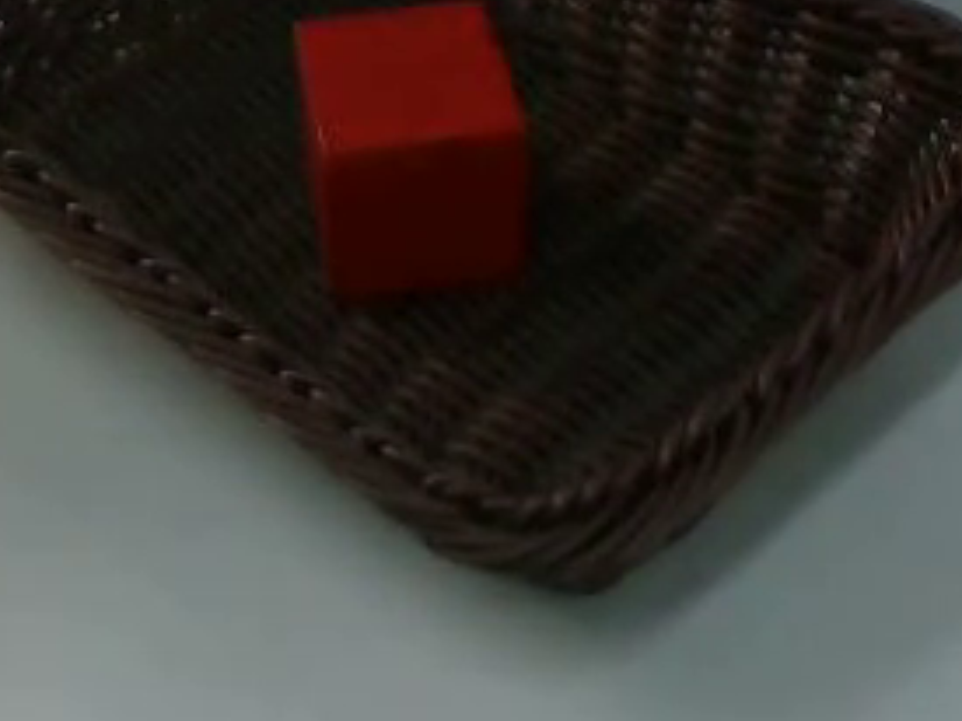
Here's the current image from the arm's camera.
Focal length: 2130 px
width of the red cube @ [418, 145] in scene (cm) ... 5.0
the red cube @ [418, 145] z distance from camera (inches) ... 19.4
